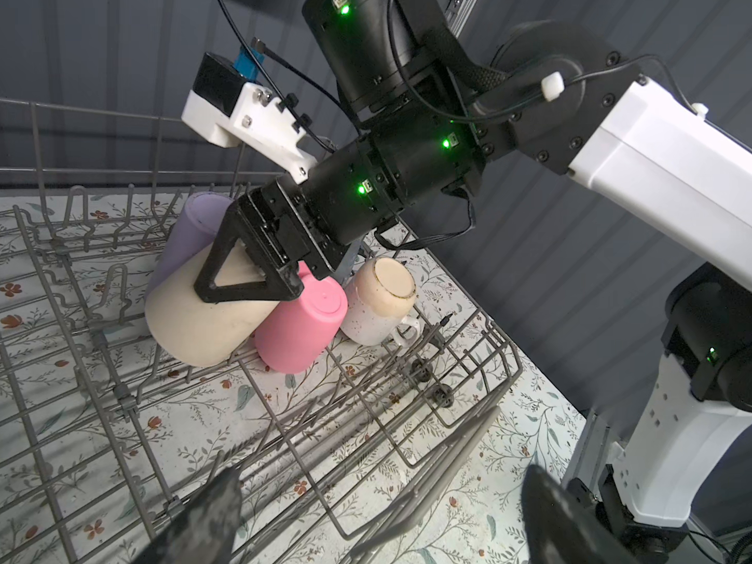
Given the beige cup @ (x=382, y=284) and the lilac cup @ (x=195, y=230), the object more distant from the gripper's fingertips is the beige cup.
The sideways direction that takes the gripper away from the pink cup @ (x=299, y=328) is right.
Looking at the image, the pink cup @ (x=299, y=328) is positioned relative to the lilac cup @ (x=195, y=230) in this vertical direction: down.
